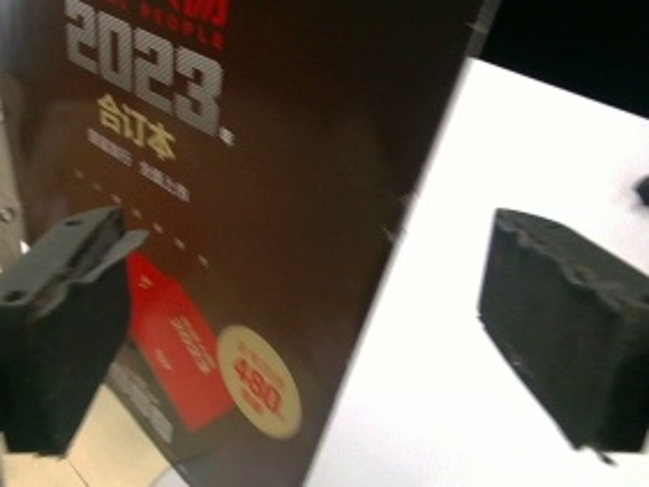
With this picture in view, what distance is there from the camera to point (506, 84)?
1.806 ft

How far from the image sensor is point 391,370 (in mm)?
310

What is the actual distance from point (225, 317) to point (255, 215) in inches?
1.86

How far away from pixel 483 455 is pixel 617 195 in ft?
0.876

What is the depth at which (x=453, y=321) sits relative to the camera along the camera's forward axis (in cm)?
33.8

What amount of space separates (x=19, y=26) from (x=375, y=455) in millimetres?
267

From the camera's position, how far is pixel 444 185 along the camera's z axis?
1.423 ft

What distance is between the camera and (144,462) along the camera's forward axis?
0.264 m

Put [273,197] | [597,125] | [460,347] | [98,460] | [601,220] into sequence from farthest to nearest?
[597,125]
[601,220]
[460,347]
[98,460]
[273,197]

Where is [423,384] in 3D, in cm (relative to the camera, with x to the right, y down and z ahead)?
(5.8, 8.4, 30.5)

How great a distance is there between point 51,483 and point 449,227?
0.315m

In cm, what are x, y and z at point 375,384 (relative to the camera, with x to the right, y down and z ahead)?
(3.0, 8.5, 30.4)

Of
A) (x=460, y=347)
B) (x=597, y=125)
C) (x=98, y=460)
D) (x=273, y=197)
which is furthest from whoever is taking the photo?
(x=597, y=125)

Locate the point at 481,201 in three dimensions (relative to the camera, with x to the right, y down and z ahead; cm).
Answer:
(12.6, -3.4, 42.1)

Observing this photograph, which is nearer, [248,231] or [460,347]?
[248,231]

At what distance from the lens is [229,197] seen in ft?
0.480

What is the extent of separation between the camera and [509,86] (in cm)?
54.8

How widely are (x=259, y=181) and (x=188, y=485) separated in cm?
19.9

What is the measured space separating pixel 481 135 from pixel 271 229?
1.291 feet

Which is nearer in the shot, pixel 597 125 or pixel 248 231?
pixel 248 231

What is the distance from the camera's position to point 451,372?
312mm

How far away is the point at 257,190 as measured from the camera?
0.451ft

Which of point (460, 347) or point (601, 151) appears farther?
point (601, 151)
